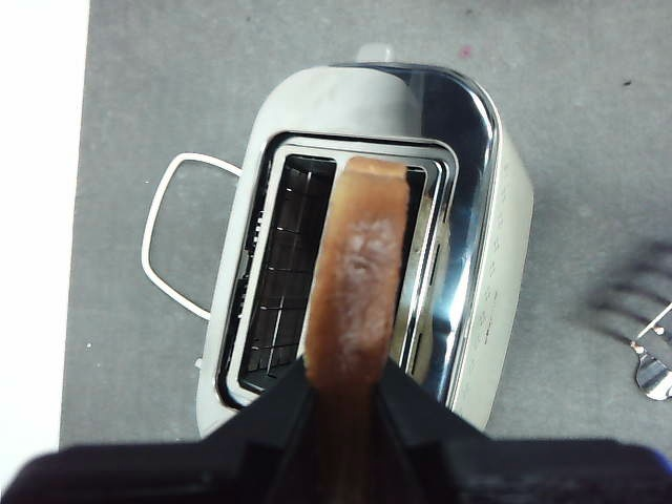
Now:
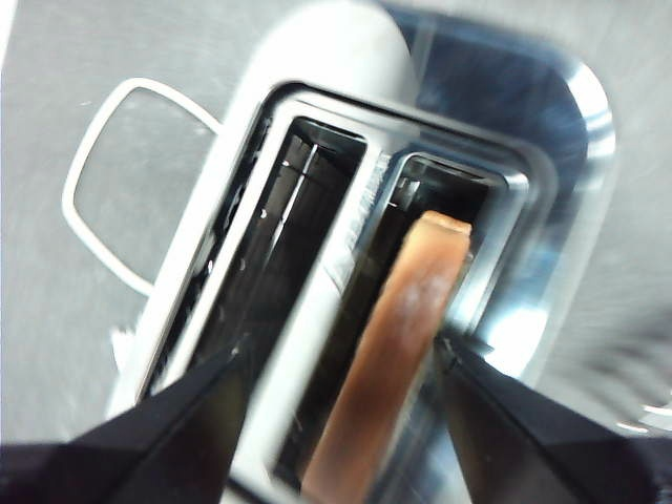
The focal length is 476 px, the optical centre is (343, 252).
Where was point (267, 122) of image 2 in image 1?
[269, 163]
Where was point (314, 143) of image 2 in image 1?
[308, 171]
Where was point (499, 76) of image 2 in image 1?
[416, 96]
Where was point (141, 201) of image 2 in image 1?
[201, 250]
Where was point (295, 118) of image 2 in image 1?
[287, 156]
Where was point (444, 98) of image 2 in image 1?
[383, 120]
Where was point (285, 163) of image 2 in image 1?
[289, 189]
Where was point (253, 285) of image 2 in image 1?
[283, 285]
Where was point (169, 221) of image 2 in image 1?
hidden
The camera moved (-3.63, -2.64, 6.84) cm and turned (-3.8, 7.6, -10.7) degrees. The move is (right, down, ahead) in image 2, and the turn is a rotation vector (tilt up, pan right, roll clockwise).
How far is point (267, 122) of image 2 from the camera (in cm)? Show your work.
Same point in image 1: (269, 163)
Lens distortion: small
With the camera's turn undone = (269, 163) rotated by (3.8, -7.6, 10.7) degrees = (223, 108)
Shift in x = 223 - 267 = -44 px
Pixels from centre = 223 - 343 = -120 px
Depth = (focal length × move right - pixels from centre × move ahead) / shift = (476 × (-3.63) - (-120) × 6.84) / (-44) = (-1727.88 - (-820.8)) / (-44) = -907.08 / (-44) = 20.6 cm
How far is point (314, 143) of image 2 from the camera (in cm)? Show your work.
Same point in image 1: (308, 171)
Lens distortion: small
With the camera's turn undone = (308, 171) rotated by (3.8, -7.6, 10.7) degrees = (262, 125)
Shift in x = 262 - 314 = -52 px
Pixels from centre = 262 - 343 = -81 px
Depth = (focal length × move right - pixels from centre × move ahead) / shift = (476 × (-3.63) - (-81) × 6.84) / (-52) = (-1727.88 - (-554.04)) / (-52) = -1173.84 / (-52) = 22.6 cm
